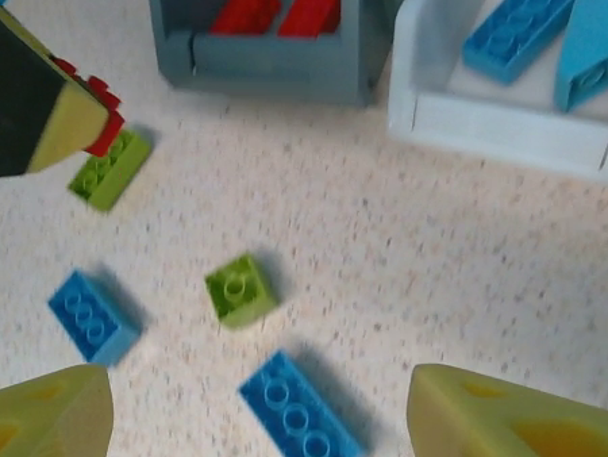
1. For a person standing where the camera is and facing the same way, which hand, right or left, is farther from the white bin @ (445, 104)?
left
2. Nudging the white bin @ (445, 104) so it sits further from the image's vertical centre line means moving it which way, left or right?
right
